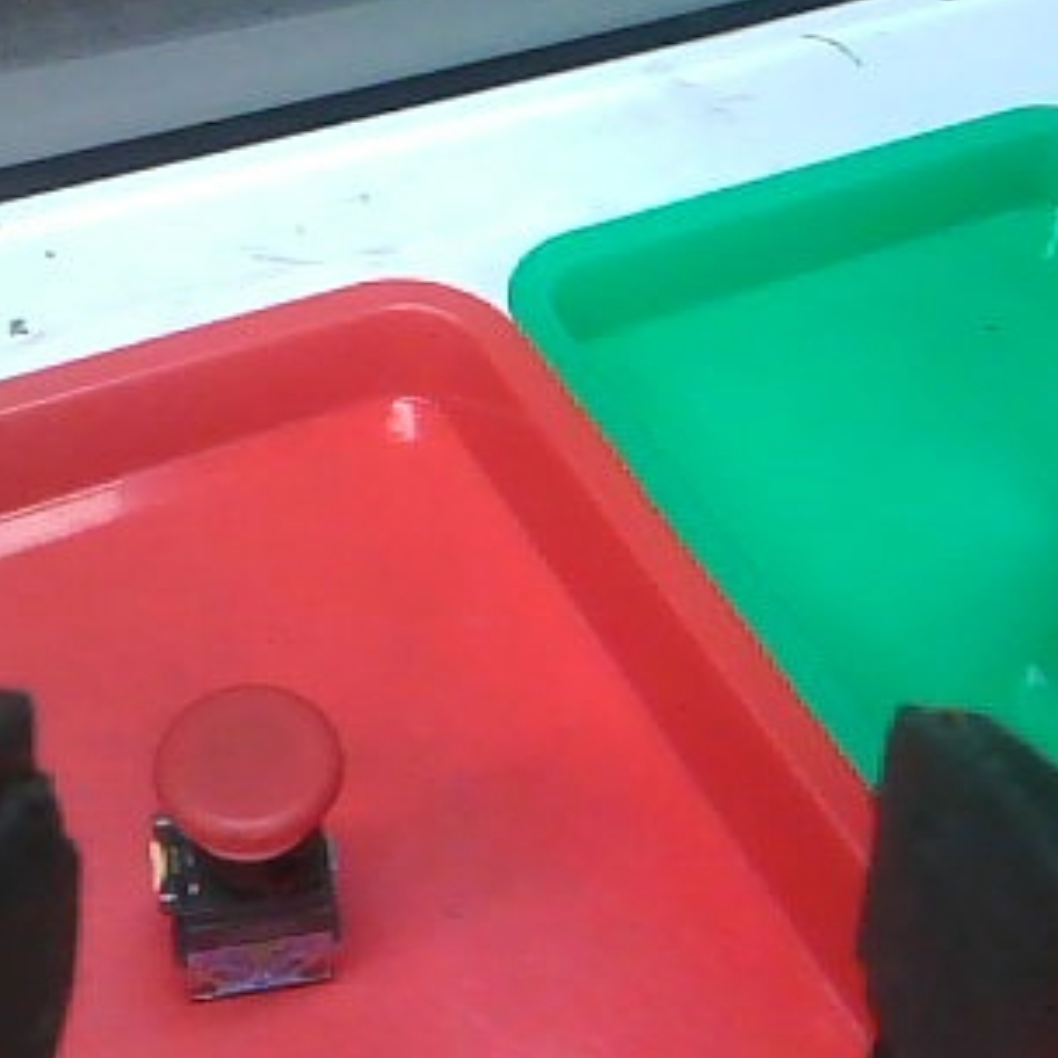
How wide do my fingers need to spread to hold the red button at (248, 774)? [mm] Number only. 37
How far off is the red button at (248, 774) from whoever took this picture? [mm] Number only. 341
